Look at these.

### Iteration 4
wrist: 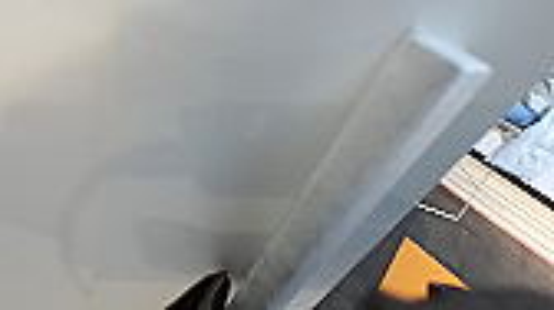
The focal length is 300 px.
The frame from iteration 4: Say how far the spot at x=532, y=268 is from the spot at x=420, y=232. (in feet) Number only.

3.5

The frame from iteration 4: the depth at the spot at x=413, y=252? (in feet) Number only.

5.9


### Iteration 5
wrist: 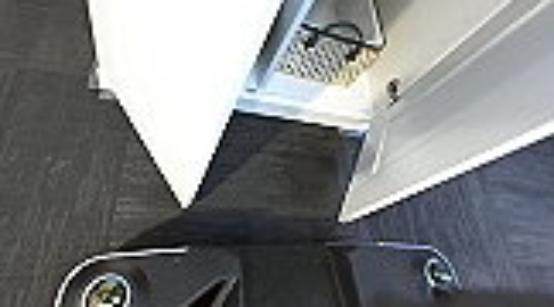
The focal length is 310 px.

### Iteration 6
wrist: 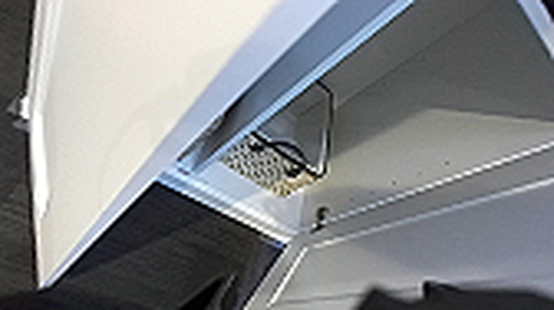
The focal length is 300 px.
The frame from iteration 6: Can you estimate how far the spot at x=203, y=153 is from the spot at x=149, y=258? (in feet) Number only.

1.0


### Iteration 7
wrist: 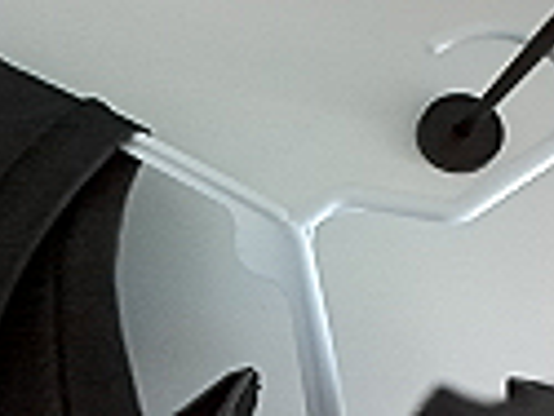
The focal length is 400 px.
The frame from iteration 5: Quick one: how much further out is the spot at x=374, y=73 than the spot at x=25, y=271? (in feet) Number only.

1.6

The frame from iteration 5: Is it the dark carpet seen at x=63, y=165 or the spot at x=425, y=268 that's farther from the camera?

dark carpet seen at x=63, y=165

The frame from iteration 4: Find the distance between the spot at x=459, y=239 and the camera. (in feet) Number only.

7.0

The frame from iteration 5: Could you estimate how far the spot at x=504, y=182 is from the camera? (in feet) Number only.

4.0

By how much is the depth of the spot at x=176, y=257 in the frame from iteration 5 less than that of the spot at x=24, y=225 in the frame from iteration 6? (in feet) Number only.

0.6

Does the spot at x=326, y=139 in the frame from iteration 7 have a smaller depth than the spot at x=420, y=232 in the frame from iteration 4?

yes

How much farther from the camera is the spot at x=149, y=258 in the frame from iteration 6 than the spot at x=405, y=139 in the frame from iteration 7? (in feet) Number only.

1.8

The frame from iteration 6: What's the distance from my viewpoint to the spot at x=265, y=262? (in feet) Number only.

3.1

